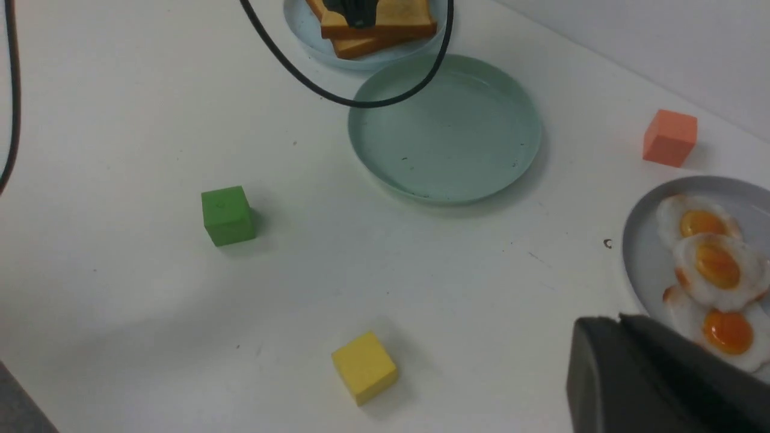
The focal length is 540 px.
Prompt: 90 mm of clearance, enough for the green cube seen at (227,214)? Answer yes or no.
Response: Yes

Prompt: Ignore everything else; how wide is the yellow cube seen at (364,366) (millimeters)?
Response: About 38 mm

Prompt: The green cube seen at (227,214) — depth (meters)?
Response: About 0.45 m

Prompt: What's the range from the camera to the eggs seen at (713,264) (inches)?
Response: About 18 in

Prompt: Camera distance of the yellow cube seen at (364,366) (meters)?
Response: About 0.39 m

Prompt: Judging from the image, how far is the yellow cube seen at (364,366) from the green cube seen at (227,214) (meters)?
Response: About 0.17 m

